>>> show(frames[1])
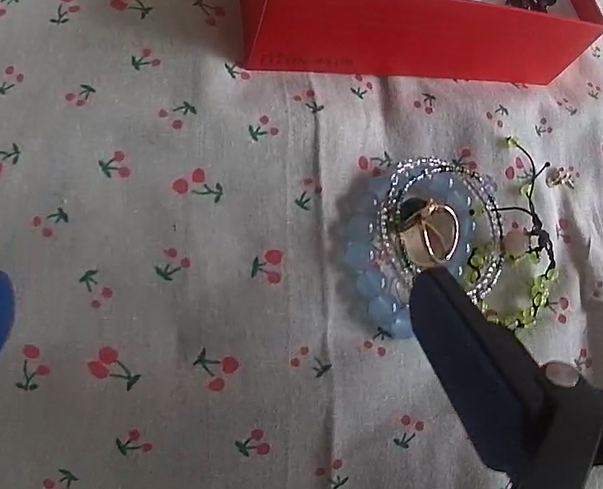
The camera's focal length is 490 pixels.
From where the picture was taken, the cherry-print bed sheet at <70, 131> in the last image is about 17.0cm away.
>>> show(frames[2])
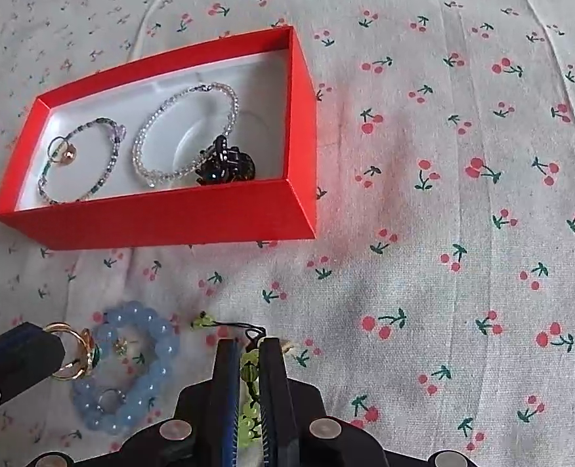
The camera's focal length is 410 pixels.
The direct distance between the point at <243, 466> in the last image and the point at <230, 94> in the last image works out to 17.5cm.
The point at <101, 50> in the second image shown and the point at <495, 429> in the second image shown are 38.0cm apart.
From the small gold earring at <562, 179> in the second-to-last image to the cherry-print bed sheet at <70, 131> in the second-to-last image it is 23.6cm.
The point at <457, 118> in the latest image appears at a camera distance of 19.6cm.
